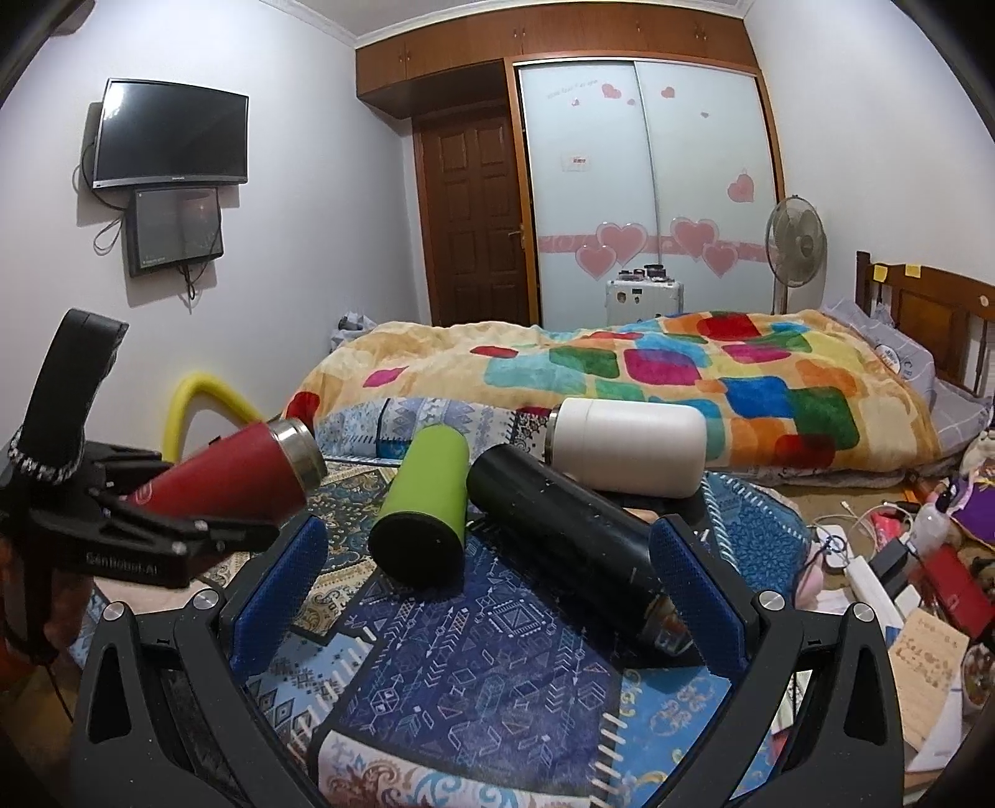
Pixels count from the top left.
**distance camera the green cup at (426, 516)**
23 centimeters, roughly.

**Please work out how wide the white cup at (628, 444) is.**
Close to 8 centimeters.

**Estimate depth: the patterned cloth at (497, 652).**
Looks like 19 centimeters.

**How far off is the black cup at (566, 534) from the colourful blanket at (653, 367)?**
approx 62 centimeters

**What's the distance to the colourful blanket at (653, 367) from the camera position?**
Looks like 73 centimeters.

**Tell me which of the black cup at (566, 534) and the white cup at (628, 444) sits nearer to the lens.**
The black cup is closer.

